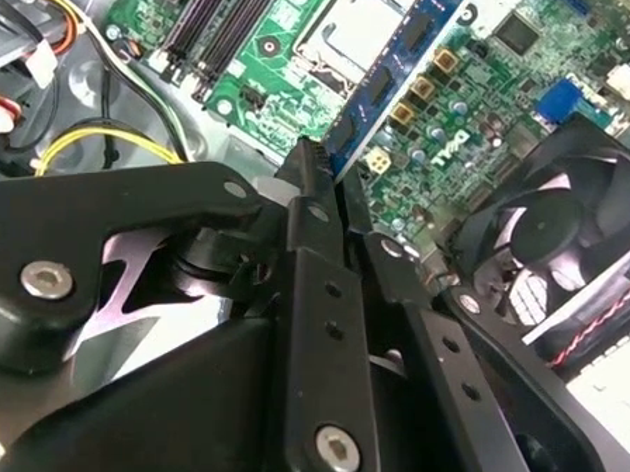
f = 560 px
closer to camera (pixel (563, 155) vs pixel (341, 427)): pixel (341, 427)
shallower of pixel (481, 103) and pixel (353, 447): pixel (353, 447)
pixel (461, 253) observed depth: 0.29m
